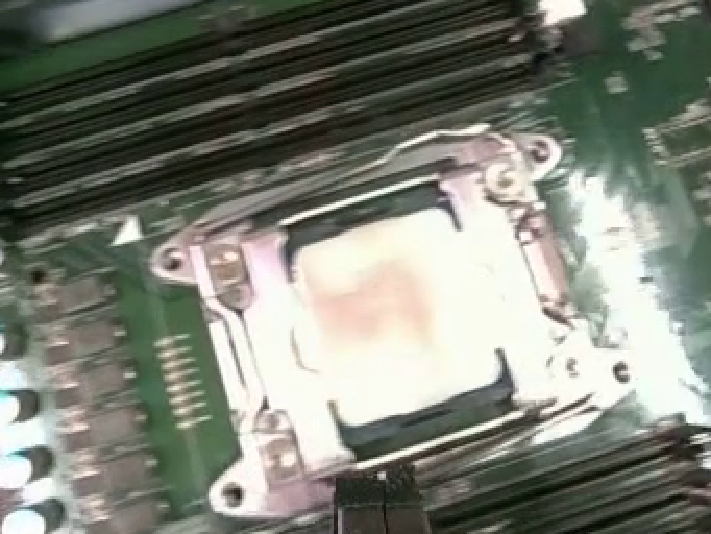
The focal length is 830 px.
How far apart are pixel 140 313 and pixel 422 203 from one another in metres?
0.07

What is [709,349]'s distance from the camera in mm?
201

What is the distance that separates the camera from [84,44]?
205mm

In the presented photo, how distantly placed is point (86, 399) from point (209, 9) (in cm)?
10.1

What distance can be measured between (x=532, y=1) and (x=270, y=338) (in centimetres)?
10.3

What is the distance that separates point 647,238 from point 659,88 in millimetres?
39

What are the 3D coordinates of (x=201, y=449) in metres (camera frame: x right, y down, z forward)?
(-0.036, 0.042, 0.194)

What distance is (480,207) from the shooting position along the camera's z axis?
0.20 m

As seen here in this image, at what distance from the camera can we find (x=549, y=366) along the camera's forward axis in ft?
0.63

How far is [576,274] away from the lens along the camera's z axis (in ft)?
0.66

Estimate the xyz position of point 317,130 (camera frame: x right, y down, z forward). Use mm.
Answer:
(-9, -34, 202)

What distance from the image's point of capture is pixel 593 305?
0.20 m

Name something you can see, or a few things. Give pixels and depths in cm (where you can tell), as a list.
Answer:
- thin wire lever (472, 134)
- cpu cover (228, 286): 19.4 cm

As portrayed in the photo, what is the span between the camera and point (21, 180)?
19.7 cm

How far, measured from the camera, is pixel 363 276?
0.631 feet
